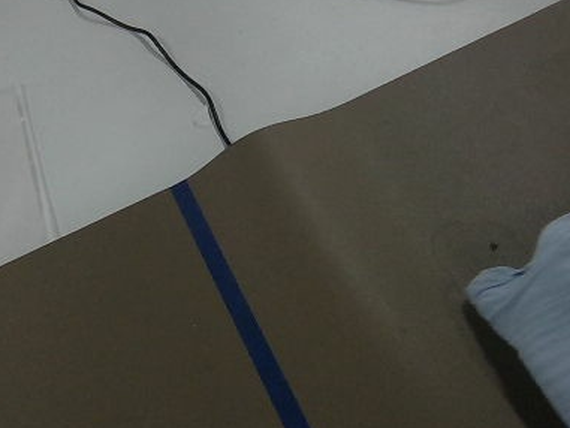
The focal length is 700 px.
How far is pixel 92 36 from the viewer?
0.616 meters

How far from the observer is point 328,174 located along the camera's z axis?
1.217 ft

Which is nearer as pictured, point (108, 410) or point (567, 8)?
point (108, 410)

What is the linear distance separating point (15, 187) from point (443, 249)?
0.344 metres

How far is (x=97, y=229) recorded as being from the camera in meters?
0.372

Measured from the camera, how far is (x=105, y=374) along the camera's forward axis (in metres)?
0.327

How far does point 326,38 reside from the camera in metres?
0.573

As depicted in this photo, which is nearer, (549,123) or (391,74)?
(549,123)

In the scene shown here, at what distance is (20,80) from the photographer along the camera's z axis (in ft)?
1.961

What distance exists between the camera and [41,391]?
1.073 feet

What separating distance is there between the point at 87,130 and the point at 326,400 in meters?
0.338

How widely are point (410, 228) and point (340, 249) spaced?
0.118 feet

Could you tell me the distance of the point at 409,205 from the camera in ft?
1.162

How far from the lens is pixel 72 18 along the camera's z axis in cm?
63.3

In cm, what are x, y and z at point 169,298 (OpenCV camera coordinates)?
(-5.7, 4.2, 34.4)

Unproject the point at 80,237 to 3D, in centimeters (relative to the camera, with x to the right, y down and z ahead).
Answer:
(-11.1, 1.3, 37.1)

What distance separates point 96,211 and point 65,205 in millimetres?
27

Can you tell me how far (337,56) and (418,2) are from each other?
8.6cm

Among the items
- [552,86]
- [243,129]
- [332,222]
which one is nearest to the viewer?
[332,222]

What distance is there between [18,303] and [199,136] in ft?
0.720

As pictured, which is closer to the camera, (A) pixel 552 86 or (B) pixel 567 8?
(A) pixel 552 86

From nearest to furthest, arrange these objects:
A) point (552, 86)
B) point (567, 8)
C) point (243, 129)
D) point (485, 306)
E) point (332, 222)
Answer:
point (485, 306) < point (332, 222) < point (552, 86) < point (567, 8) < point (243, 129)

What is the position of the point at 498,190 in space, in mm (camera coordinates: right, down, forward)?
(105, -11, 352)
